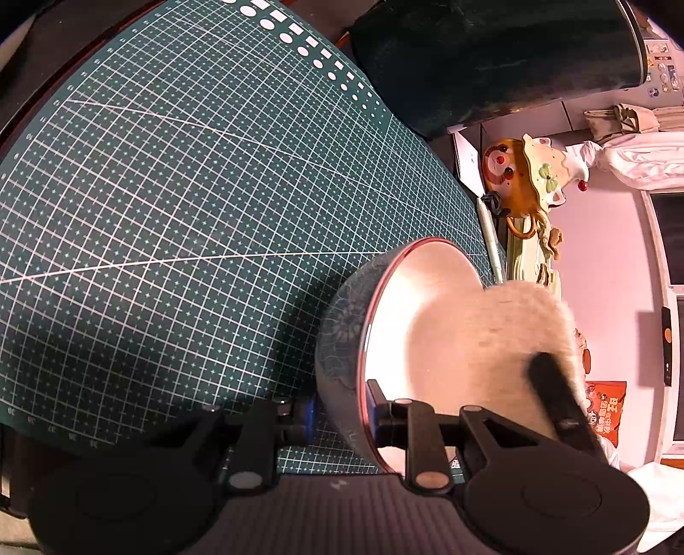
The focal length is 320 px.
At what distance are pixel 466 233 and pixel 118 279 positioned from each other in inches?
12.29

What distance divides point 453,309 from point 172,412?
0.164 metres

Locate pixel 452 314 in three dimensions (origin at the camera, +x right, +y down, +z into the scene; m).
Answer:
(0.066, -0.001, 0.187)

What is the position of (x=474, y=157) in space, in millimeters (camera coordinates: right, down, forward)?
(166, -207, 347)

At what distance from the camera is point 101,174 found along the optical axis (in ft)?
0.311

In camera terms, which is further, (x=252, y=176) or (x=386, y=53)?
(x=386, y=53)

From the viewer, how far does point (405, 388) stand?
0.622ft

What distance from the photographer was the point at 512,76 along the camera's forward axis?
0.171m

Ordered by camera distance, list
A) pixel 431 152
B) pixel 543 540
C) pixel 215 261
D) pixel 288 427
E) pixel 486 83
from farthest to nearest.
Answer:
pixel 431 152, pixel 486 83, pixel 215 261, pixel 288 427, pixel 543 540

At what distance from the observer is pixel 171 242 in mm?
120

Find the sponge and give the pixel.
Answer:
[513,333]

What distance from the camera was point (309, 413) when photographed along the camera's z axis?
0.359 ft

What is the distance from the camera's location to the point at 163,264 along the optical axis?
0.118 m

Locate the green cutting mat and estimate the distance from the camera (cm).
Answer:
(193, 214), 12.7 cm

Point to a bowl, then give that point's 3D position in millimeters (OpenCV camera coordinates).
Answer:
(411, 325), at (40, 5, 194)

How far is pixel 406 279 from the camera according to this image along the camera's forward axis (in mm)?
183

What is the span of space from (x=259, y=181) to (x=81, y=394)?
133mm

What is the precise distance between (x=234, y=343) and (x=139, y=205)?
3.07 inches

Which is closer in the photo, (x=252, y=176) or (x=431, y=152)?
(x=252, y=176)

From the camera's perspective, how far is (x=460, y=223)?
30.5cm
